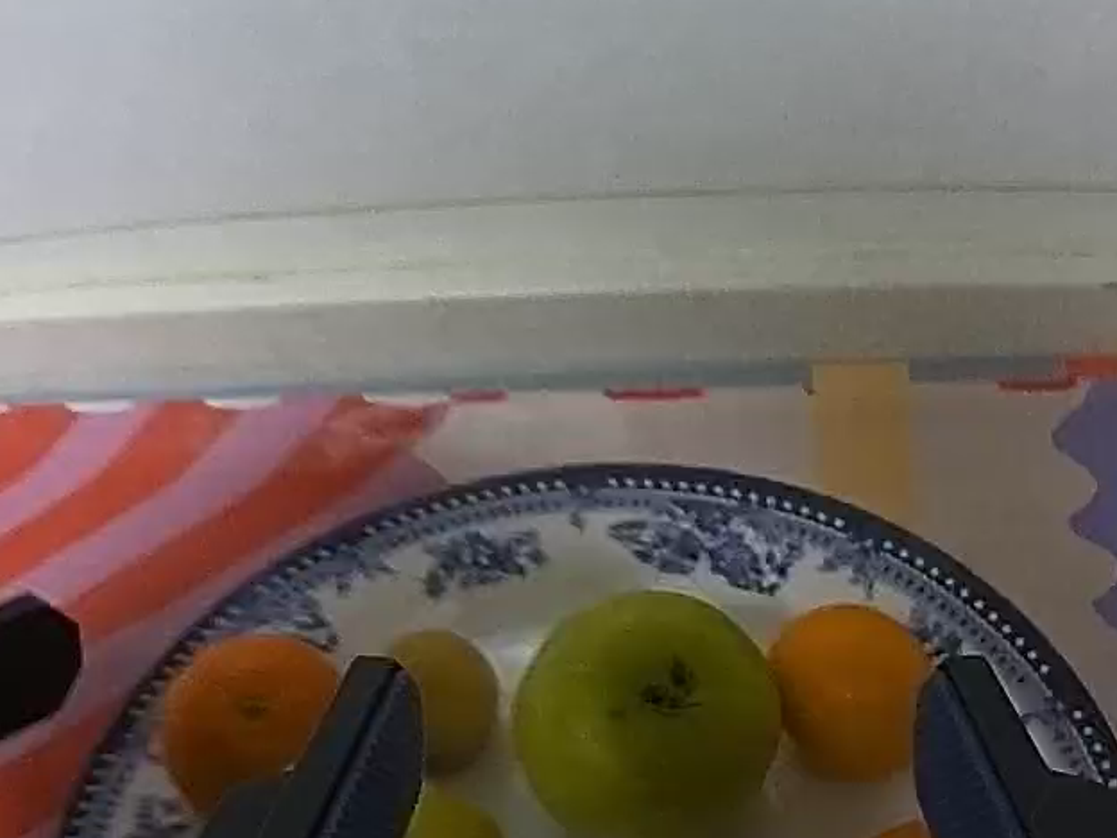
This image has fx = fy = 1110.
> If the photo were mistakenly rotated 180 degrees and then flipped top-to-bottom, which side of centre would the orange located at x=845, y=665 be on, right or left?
left
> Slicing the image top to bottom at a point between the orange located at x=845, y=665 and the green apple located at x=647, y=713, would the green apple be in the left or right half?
left
